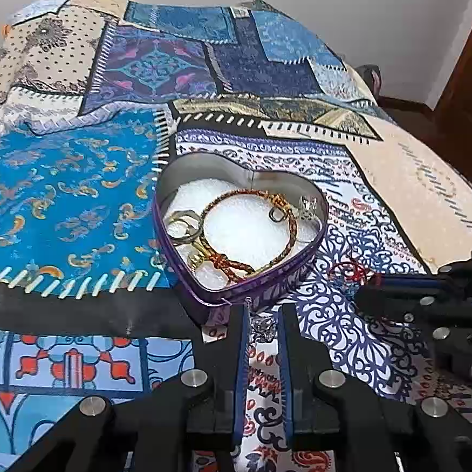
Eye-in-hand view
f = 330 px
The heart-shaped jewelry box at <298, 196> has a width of 8.3 cm.
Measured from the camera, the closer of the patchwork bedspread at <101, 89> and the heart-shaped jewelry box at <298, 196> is the heart-shaped jewelry box.
